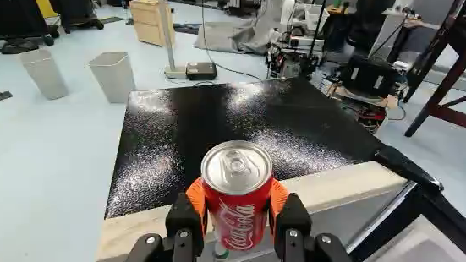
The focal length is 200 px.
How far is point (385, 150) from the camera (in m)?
0.343
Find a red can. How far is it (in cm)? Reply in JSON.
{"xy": [237, 167], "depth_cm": 16.4}
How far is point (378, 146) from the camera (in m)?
0.366
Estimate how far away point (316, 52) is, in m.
2.108
